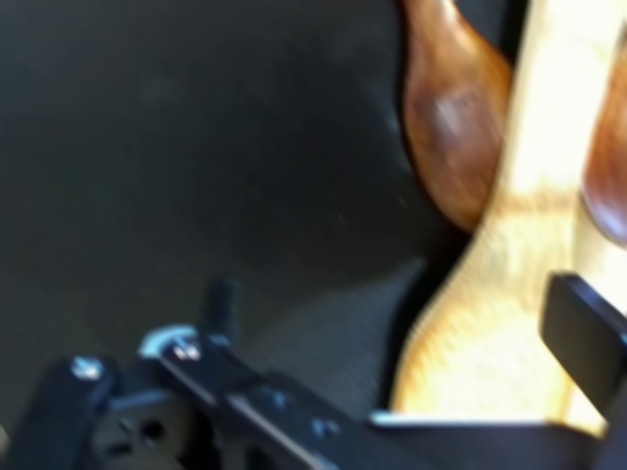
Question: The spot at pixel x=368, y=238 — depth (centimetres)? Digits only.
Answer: 19.1

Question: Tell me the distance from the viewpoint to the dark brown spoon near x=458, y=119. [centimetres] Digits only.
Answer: 16.8

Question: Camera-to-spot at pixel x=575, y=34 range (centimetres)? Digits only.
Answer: 15.6

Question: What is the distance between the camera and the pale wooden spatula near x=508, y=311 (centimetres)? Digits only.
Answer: 17.8

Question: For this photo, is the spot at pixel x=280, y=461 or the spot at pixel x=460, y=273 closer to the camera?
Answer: spot at pixel x=280, y=461

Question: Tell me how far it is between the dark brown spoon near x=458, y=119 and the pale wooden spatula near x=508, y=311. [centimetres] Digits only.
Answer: 6.2

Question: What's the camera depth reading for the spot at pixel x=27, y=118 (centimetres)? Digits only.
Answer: 17.6

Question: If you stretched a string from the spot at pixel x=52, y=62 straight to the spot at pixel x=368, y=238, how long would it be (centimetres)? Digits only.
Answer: 11.4

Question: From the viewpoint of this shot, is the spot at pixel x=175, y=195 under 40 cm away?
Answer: Yes

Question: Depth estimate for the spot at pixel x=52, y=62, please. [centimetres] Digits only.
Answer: 17.2

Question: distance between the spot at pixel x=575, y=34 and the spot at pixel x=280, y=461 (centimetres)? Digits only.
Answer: 13.7

